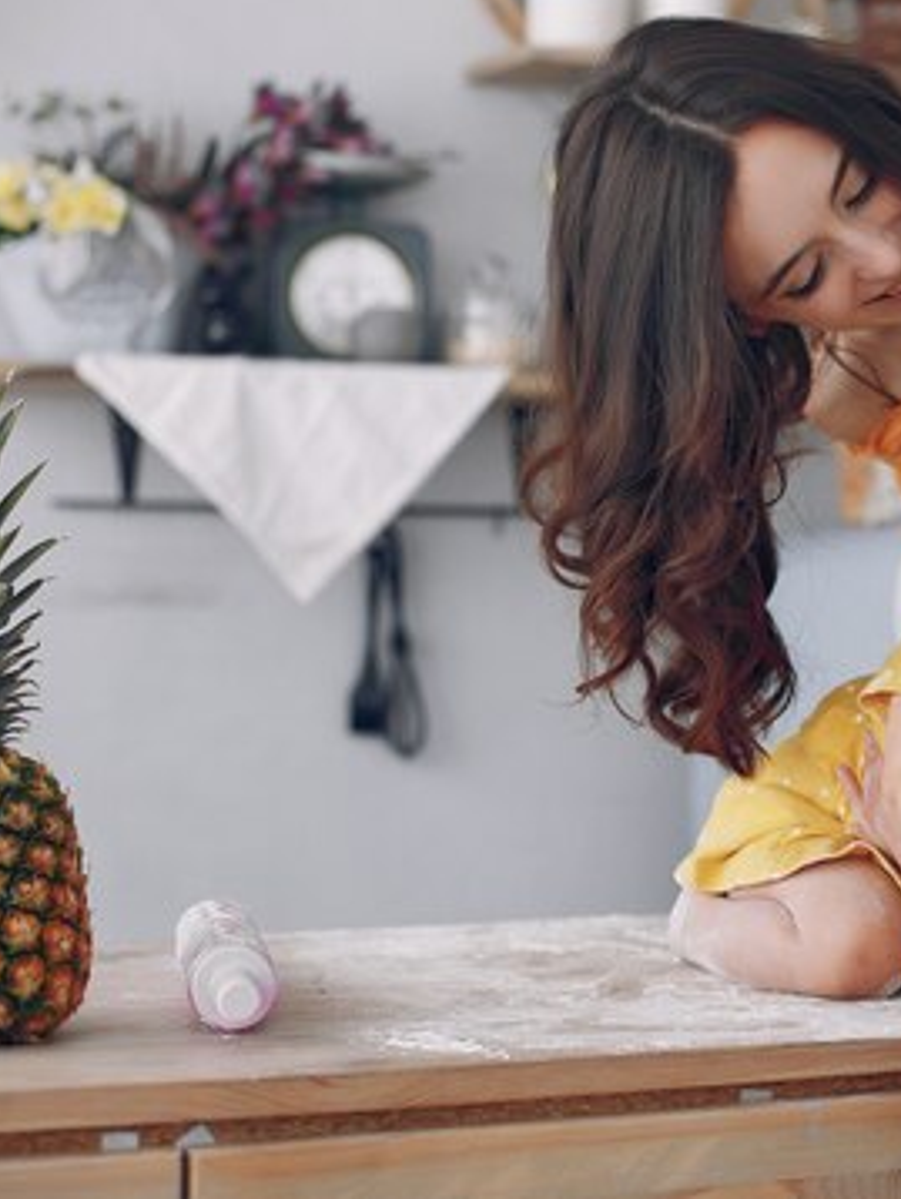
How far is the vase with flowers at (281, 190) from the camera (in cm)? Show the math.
Opposite edges: (344, 87), (179, 344)
Real span ≈ 41.6 cm
Span in pixels = √((344 − 179)² + (344 − 87)²) = 305 px
Focal length ≈ 2540 px
Depth = focal length × real span ÷ span in pixels = 2540 × 41.6 ÷ 305 = 346.4 cm
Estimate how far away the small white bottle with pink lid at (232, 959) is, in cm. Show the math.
Opposite edges: (224, 902), (225, 1034)
Real span ≈ 8.6 cm
Span in pixels = √((225 − 224)² + (1034 − 902)²) = 132 px
Depth = focal length × real span ÷ span in pixels = 2540 × 8.6 ÷ 132 = 165.5 cm
